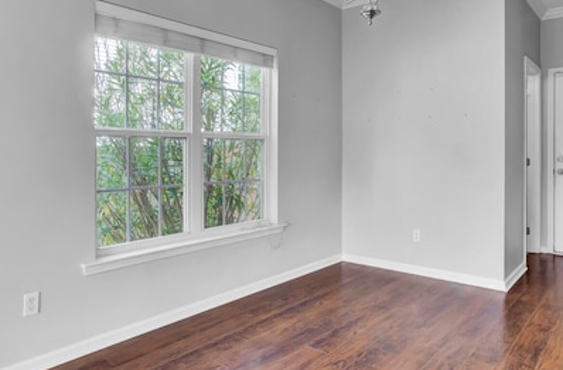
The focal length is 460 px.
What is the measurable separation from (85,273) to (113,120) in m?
0.92

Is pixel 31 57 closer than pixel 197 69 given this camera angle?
Yes

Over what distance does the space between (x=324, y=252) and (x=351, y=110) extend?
1.47 meters

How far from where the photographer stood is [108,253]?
2893 millimetres

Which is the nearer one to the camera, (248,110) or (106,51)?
(106,51)

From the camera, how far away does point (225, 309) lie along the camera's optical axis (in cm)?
347

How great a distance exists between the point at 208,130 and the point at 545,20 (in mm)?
4069

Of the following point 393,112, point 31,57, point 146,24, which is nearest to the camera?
point 31,57

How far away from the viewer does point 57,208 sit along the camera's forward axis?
259 centimetres

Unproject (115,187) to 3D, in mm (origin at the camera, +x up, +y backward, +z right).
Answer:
(-6, -2909, -1032)

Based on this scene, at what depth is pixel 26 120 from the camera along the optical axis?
243cm

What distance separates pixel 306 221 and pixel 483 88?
6.48 feet

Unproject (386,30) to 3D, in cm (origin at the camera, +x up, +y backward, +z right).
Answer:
(153, -433, 104)

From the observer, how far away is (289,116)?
4079mm

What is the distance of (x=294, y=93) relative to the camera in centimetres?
413

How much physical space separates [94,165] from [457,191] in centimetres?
295

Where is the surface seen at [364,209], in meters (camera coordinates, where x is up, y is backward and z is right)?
(-0.24, -4.64, 0.85)

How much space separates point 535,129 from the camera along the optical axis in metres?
5.00

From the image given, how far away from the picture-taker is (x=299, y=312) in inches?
134

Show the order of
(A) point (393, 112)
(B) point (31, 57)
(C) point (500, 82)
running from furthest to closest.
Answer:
(A) point (393, 112), (C) point (500, 82), (B) point (31, 57)

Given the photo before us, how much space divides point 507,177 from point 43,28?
3548mm

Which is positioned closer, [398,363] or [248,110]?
[398,363]

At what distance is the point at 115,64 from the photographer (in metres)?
2.85
